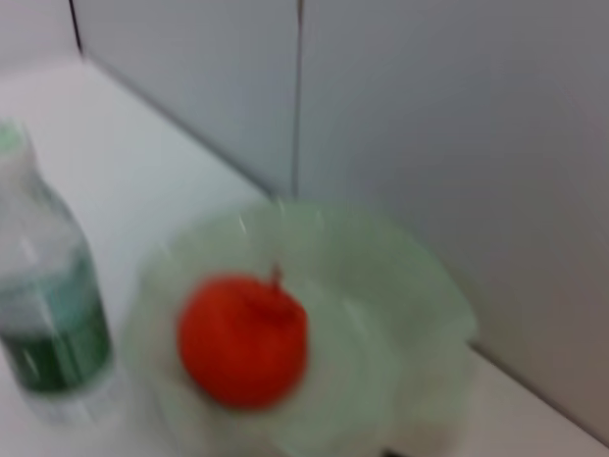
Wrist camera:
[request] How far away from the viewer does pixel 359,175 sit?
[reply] Seen from the camera, pixel 359,175 lies at a depth of 18.1 inches.
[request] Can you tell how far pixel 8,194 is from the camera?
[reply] The camera sees pixel 8,194 at a depth of 11.1 inches.
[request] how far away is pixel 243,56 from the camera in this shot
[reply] The depth of pixel 243,56 is 20.2 inches.
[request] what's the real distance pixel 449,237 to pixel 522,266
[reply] Measured in 3D, the distance from pixel 449,237 to pixel 522,266 is 2.1 inches.
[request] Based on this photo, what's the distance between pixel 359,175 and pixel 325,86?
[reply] The vector from pixel 359,175 to pixel 325,86 has a length of 2.8 inches.
